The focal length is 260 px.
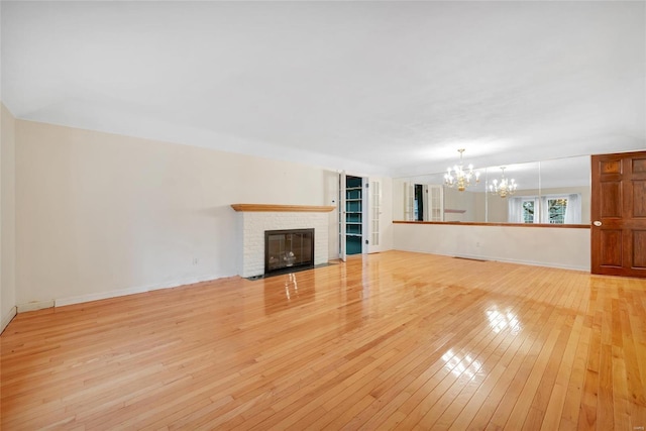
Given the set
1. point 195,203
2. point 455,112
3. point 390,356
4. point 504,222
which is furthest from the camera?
point 504,222

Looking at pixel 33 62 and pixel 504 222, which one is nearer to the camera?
pixel 33 62

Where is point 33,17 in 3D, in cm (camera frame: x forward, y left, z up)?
(173, 190, 130)

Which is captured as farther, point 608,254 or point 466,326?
point 608,254

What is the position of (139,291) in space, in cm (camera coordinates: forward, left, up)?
(379, 264, -109)

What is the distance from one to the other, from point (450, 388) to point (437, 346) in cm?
55

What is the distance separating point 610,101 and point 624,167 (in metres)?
2.40

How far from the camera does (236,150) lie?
480 centimetres

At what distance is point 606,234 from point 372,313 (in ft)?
16.6

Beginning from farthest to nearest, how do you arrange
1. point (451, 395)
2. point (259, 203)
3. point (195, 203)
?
1. point (259, 203)
2. point (195, 203)
3. point (451, 395)

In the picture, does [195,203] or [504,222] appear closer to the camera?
[195,203]

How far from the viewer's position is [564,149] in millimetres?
5199

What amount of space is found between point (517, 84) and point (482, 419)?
3.08 m

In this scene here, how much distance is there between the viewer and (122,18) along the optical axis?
1777mm

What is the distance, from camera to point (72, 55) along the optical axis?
2.16 m

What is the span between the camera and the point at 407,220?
26.0 ft

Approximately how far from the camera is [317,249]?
5.85 meters

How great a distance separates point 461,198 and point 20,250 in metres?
8.17

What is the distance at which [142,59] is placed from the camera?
2277 mm

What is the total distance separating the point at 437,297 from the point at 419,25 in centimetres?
313

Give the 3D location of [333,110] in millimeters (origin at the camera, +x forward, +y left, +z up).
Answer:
(3506, -141, 1401)

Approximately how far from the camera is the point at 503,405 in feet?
5.16

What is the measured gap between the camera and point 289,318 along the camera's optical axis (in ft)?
9.46
